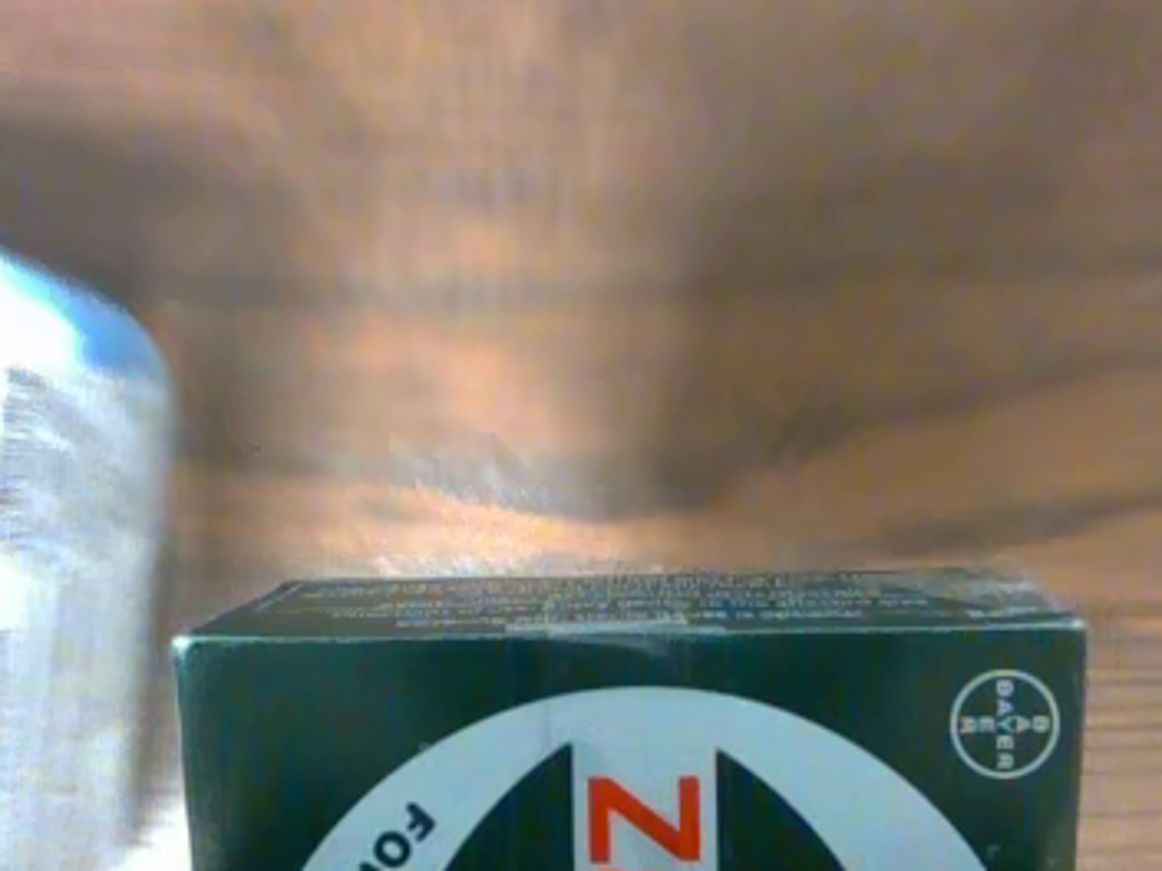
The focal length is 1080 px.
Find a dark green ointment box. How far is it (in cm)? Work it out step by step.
Pixel: (635, 826)
Endpoints: (196, 857), (1071, 857)
Apparent size = 1071 - 196 = 875 px
Real size ~ 6.0 cm
Depth = focal length * real size / apparent size = 1080 * 6.0 / 875 = 7.4 cm
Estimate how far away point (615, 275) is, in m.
0.190
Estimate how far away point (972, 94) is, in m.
0.190
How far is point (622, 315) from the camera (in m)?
0.190
